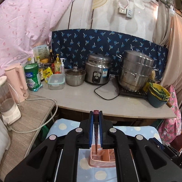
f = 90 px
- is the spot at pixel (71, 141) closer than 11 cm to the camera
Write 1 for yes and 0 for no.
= 1
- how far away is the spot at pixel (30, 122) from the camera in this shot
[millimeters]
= 346
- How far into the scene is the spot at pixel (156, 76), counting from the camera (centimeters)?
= 79.2
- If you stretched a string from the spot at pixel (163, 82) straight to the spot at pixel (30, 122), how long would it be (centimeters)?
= 131.4
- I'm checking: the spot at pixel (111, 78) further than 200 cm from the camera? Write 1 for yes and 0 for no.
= 0
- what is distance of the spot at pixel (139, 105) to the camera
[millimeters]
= 599
